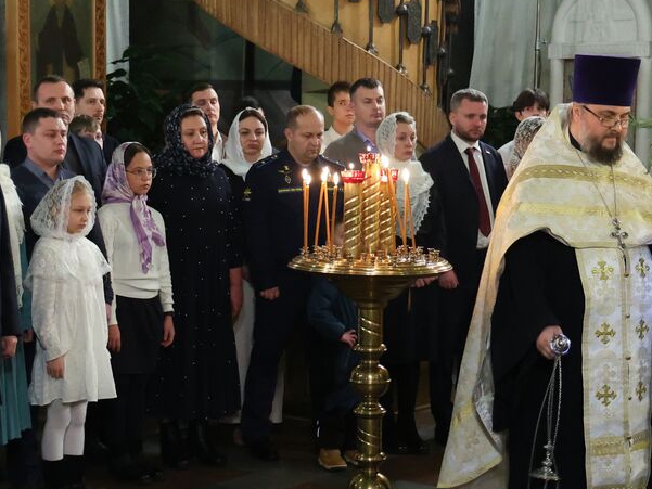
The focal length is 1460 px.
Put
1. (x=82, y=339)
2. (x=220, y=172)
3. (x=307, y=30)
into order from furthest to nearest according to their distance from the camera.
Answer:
(x=307, y=30) → (x=220, y=172) → (x=82, y=339)

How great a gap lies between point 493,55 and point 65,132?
349 inches

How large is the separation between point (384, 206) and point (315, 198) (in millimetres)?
2369

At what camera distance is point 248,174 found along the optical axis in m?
7.05

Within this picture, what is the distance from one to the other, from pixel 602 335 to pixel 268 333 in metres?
2.60

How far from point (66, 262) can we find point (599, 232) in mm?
2210

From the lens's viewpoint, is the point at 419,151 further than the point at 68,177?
Yes

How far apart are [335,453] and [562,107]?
2.58 metres

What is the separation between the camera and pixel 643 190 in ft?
15.9

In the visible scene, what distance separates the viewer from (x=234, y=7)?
10524 millimetres

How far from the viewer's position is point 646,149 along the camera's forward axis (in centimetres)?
1270

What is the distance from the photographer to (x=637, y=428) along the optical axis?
478 cm

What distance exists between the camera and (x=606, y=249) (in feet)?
15.6

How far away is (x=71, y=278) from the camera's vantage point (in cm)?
584

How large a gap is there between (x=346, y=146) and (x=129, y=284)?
158 centimetres

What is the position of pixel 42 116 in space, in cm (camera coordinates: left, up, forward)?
(118, 53, 608)

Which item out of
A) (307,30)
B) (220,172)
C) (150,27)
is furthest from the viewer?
(150,27)

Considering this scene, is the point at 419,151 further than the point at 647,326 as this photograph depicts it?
Yes

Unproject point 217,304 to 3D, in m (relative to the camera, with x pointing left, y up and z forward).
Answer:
(0.51, -0.28, 6.84)

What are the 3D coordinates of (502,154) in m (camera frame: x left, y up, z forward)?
(-1.00, 0.51, 8.35)

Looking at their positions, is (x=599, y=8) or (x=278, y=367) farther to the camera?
(x=599, y=8)

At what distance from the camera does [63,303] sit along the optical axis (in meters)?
5.85

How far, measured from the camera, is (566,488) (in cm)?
477
